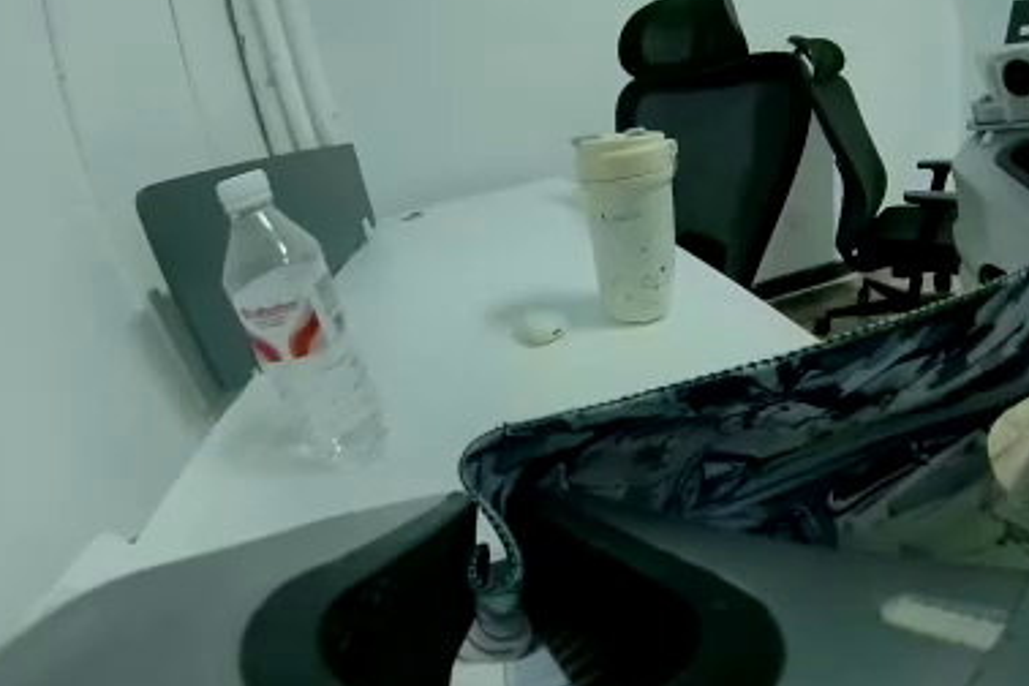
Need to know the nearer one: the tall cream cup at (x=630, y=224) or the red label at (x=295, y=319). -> red label
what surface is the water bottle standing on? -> a white tabletop
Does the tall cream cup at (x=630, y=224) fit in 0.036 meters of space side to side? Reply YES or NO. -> NO
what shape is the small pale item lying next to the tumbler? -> rounded, like a smooth pebble
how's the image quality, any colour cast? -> It's a bit soft, with a cool greenish tint over the whole frame.
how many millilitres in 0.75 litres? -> 750 ml
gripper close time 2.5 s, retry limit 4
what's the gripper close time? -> The gripper close time is 2.5 s.
